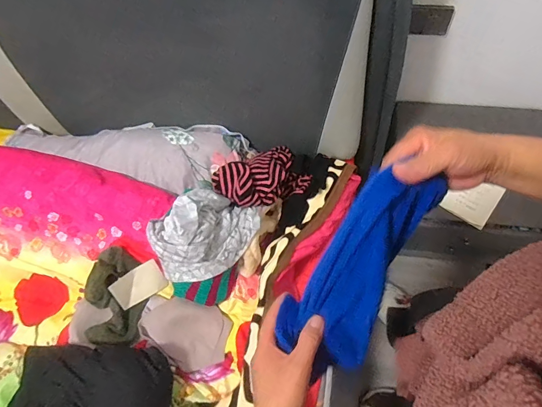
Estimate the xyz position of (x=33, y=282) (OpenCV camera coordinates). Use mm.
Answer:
(-601, 202, 967)

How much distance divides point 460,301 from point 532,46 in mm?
1036

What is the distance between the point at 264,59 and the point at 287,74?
0.191 feet

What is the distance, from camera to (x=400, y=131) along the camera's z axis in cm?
117.4

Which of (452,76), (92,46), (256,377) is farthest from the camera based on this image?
(452,76)

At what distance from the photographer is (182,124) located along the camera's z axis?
38.64 inches

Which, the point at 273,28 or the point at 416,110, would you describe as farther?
the point at 416,110

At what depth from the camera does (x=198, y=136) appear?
0.96m

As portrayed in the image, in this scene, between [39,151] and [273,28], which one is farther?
[39,151]

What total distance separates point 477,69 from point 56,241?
1273 mm

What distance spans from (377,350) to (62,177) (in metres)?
1.11

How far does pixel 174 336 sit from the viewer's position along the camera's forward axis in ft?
2.75

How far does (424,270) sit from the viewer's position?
135.3 cm

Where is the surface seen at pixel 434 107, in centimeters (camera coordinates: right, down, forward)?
(54.8, -32.2, 113.7)

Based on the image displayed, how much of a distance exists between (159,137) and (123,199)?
0.20 m

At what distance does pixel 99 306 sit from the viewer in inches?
35.66

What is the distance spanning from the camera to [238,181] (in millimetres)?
846

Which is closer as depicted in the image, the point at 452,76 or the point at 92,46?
the point at 92,46

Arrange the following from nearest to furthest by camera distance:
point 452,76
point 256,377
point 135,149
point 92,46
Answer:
point 256,377
point 92,46
point 135,149
point 452,76

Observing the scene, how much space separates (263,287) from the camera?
82.3cm

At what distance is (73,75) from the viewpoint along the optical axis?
2.994ft

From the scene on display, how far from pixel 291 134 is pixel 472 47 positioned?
628 mm

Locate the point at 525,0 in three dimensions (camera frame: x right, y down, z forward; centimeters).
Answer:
(66.7, -53.2, 86.6)
